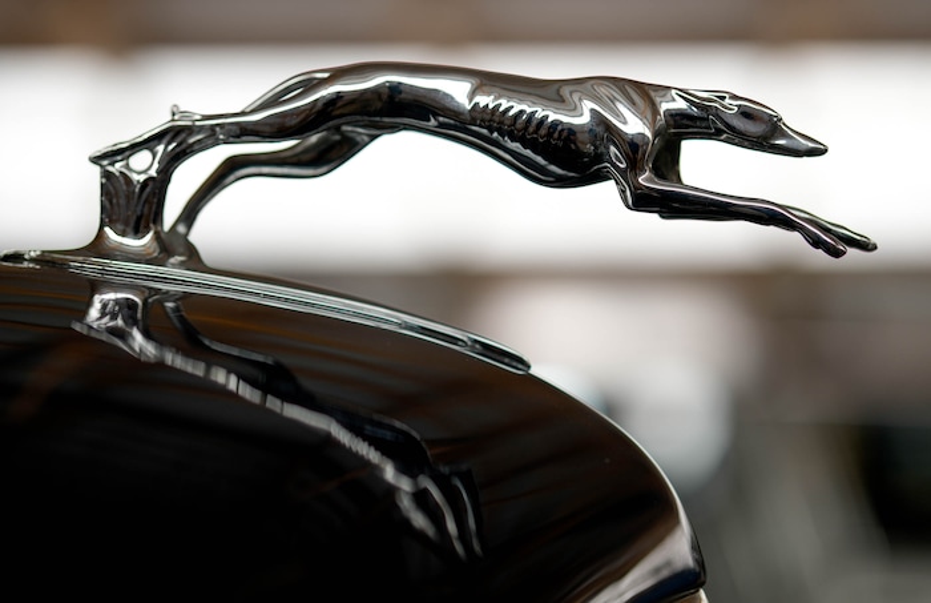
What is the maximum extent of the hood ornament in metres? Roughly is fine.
Roughly 0.20 m
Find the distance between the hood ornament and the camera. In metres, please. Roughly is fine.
Roughly 0.46 m
